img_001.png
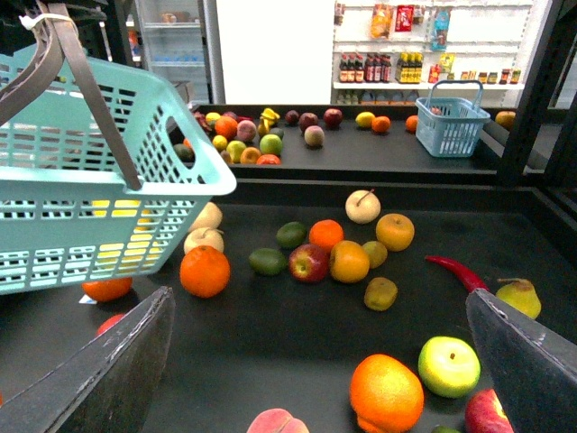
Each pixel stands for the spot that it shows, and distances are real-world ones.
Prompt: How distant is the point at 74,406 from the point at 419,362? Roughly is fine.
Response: roughly 57 cm

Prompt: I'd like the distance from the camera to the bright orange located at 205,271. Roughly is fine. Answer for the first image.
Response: roughly 67 cm

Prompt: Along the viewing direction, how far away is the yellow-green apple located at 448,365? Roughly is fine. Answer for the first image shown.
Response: roughly 51 cm

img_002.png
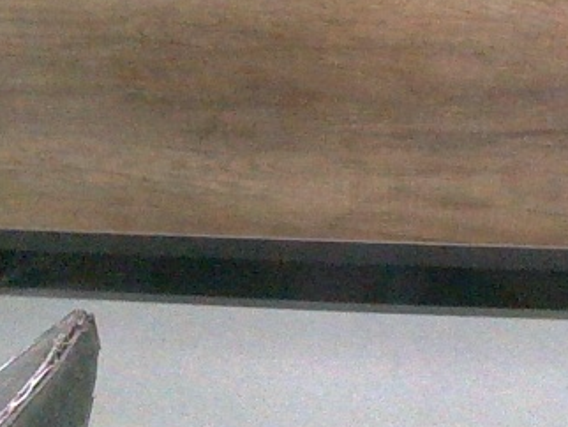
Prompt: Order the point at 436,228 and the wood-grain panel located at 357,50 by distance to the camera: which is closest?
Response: the wood-grain panel located at 357,50

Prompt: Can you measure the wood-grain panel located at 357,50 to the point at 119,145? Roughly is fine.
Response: roughly 27 cm

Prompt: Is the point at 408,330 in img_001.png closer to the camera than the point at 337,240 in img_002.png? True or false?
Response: true

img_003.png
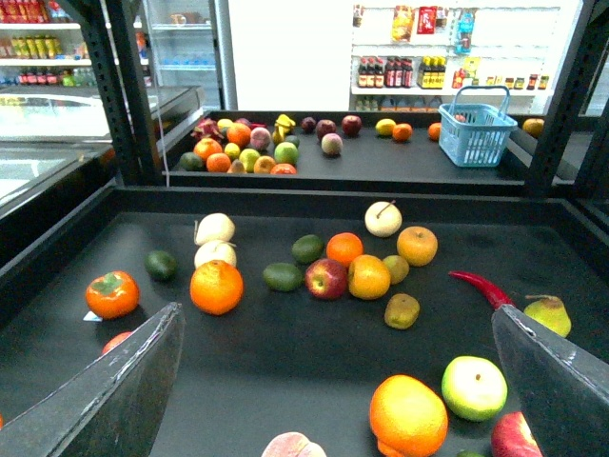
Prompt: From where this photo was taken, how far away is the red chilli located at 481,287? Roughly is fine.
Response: roughly 75 cm

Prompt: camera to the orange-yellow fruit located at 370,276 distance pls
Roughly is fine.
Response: roughly 71 cm

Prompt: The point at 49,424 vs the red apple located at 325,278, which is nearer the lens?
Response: the point at 49,424

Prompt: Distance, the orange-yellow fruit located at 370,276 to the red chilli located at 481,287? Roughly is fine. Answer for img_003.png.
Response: roughly 23 cm

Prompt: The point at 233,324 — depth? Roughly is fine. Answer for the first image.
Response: roughly 65 cm

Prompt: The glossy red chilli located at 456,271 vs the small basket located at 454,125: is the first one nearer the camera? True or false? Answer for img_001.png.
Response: true

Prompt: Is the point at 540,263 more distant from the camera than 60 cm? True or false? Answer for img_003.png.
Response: true

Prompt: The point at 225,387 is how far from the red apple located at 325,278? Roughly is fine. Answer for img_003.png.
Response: roughly 26 cm

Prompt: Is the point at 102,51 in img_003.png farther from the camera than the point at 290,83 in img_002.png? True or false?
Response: true

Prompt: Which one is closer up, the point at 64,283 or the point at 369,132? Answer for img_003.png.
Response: the point at 64,283

